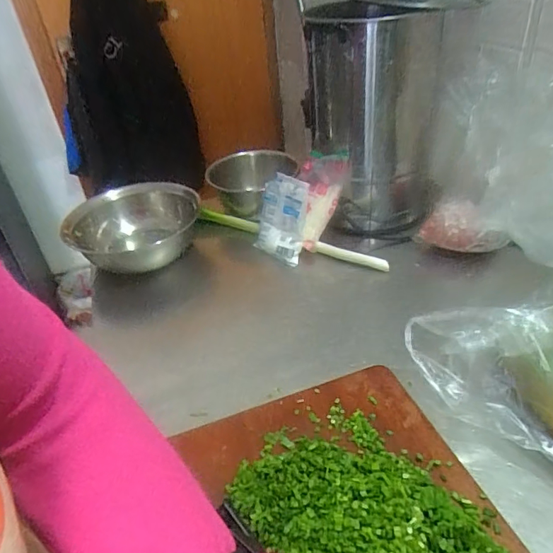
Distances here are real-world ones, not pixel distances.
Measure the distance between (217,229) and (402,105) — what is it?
1.733ft

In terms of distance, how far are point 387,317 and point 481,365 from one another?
0.196m

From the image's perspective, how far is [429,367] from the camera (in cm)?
56.2

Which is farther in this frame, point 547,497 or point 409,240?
point 409,240

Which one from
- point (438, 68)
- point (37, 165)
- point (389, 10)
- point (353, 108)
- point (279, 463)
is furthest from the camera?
point (37, 165)

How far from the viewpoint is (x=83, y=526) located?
0.288 metres

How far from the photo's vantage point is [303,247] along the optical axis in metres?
0.883

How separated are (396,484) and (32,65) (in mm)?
1856

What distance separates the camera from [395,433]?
0.536 m

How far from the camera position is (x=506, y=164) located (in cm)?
76.7

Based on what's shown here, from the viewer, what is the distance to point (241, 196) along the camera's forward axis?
3.359ft

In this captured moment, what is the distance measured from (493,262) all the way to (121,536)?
2.461 ft

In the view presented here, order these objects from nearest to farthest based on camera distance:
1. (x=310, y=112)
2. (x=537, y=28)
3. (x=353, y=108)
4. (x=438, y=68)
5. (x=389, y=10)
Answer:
(x=389, y=10)
(x=537, y=28)
(x=438, y=68)
(x=353, y=108)
(x=310, y=112)

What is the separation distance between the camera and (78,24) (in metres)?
1.554

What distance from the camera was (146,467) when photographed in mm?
299

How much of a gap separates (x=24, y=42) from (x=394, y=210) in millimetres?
1491

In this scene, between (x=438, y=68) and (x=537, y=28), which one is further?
(x=438, y=68)

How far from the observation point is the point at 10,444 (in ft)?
0.897

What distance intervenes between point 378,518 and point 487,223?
54.2 cm

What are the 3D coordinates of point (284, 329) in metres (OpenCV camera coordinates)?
(0.013, 0.085, 0.735)

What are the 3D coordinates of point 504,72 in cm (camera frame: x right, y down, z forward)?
(38.6, -34.6, 78.3)

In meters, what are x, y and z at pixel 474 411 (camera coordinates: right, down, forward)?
(0.229, 0.156, 0.533)
